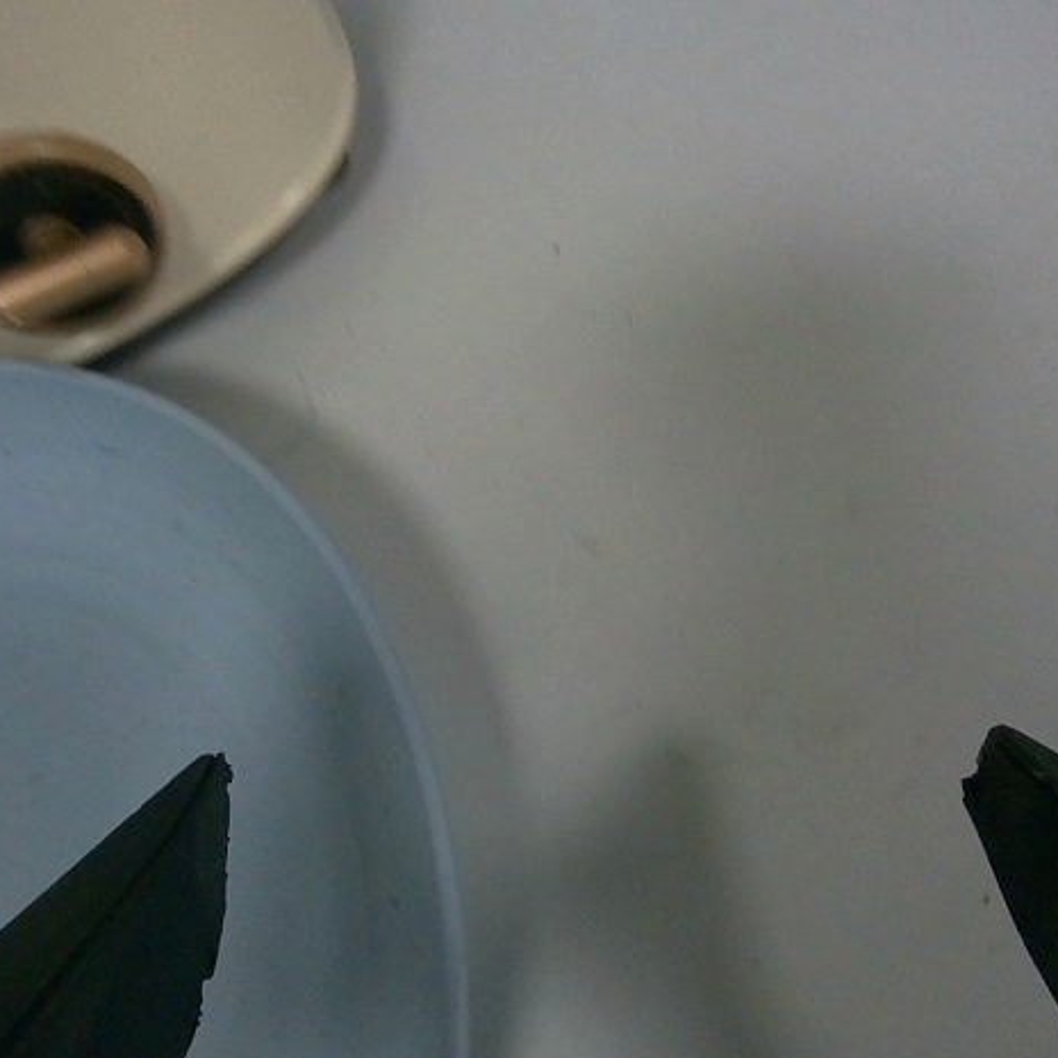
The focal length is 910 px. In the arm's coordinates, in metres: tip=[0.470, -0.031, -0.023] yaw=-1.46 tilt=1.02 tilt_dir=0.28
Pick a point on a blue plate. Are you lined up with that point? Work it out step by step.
Blue plate: at (39, 592)
Spot straight below the gripper: (615, 836)
Offset right in the image ~ -0.109 m
Offset up in the image ~ 0.047 m
Image right, in the arm's axes = (cos(yaw), sin(yaw)) = (cos(-1.46), sin(-1.46)) = (0.111, -0.994)
Image up, in the arm's axes = (-sin(yaw), cos(yaw)) = (0.994, 0.111)
Move = offset right * image right + offset up * image up = -0.109 * (0.111, -0.994) + 0.047 * (0.994, 0.111) = (0.035, 0.114) m
Target = tip + move = (0.470, -0.031) + (0.035, 0.114) = (0.505, 0.083) m
Length of the move = sqrt(0.035**2 + 0.114**2) = 0.119 m
Lined up (within 0.02 m)? 0.119 >= 0.02, so no
